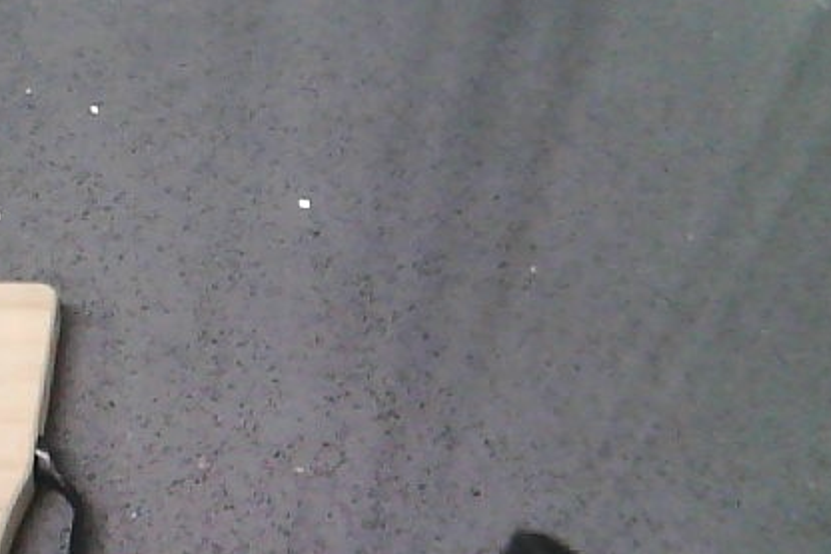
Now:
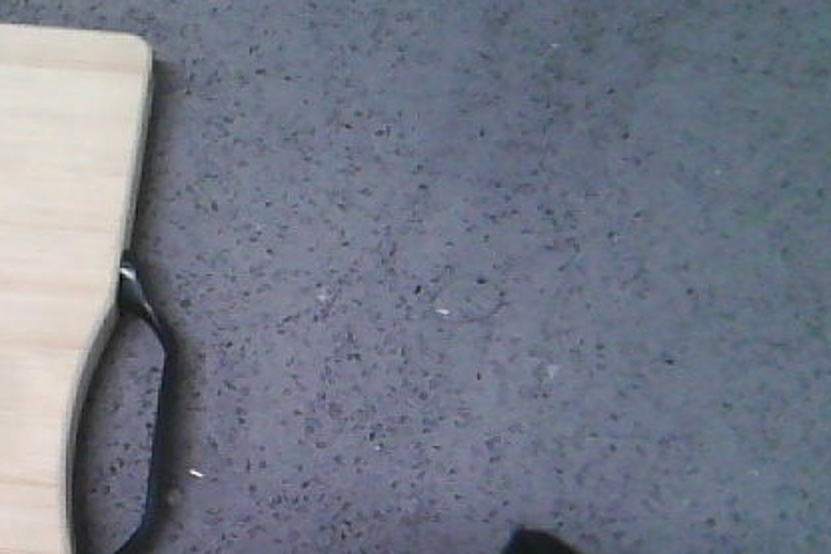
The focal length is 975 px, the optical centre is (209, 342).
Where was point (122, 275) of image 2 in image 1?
[38, 455]
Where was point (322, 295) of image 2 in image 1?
[201, 463]
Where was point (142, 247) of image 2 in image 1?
[54, 437]
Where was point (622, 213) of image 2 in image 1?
[428, 389]
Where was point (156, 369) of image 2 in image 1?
[67, 529]
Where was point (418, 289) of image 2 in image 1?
[277, 453]
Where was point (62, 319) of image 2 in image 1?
out of view
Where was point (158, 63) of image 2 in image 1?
[64, 305]
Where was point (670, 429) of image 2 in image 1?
[482, 543]
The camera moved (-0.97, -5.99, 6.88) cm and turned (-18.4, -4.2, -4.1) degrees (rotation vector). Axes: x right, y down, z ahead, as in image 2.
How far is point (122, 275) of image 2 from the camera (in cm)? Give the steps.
Same point in image 1: (38, 455)
Lens distortion: small
With the camera's turn undone = (38, 455) rotated by (18.4, 4.2, 4.1) degrees = (113, 129)
Shift in y = 129 - 275 = -146 px
Pixels from centre = 129 - 342 = -213 px
Depth = (focal length × move down - pixels from centre × move ahead) / shift = (975 × (-5.99) - (-213) × 6.88) / (-146) = (-5840.25 - (-1465.44)) / (-146) = -4374.81 / (-146) = 30.0 cm
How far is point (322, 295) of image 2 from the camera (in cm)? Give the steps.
Same point in image 1: (201, 463)
Lens distortion: small
With the camera's turn undone = (201, 463) rotated by (18.4, 4.2, 4.1) degrees = (276, 149)
Shift in y = 149 - 295 = -146 px
Pixels from centre = 149 - 342 = -193 px
Depth = (focal length × move down - pixels from centre × move ahead) / shift = (975 × (-5.99) - (-193) × 6.88) / (-146) = (-5840.25 - (-1327.84)) / (-146) = -4512.41 / (-146) = 30.9 cm
